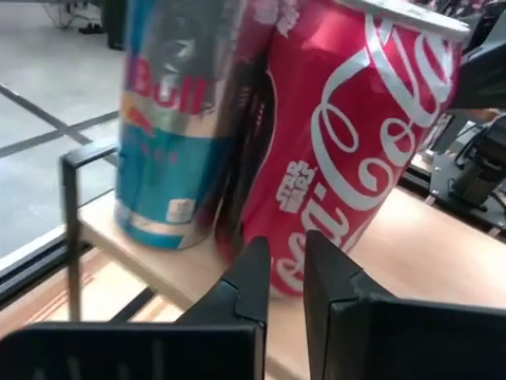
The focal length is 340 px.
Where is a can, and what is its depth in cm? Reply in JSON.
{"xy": [354, 95], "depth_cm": 10.5}
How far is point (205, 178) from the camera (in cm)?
14.7
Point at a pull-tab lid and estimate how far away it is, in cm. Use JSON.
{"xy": [410, 19], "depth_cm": 9.8}
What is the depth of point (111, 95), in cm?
244.9
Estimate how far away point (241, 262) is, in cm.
8.3
